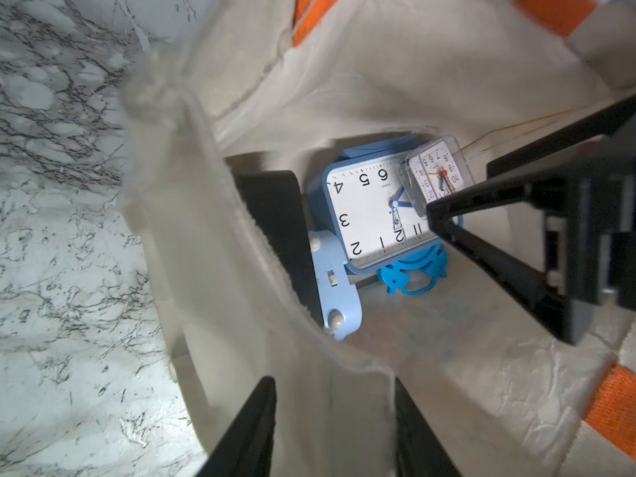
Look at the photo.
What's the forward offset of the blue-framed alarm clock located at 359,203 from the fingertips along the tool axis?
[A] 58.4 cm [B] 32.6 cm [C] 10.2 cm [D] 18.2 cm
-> [D]
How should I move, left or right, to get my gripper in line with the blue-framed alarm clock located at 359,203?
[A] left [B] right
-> [B]
